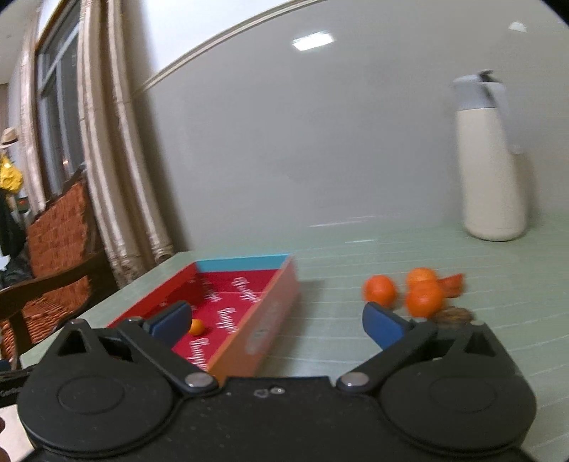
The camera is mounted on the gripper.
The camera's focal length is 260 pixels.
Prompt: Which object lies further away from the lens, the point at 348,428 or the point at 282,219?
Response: point at 282,219

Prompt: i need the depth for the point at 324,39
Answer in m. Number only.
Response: 0.43

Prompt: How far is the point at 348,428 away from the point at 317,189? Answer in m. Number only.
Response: 0.54

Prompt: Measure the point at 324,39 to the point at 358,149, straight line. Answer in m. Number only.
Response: 0.25

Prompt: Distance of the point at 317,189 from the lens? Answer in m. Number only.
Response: 0.56

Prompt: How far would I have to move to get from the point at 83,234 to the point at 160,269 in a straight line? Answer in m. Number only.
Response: 0.43

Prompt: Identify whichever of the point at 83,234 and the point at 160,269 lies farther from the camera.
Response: point at 83,234

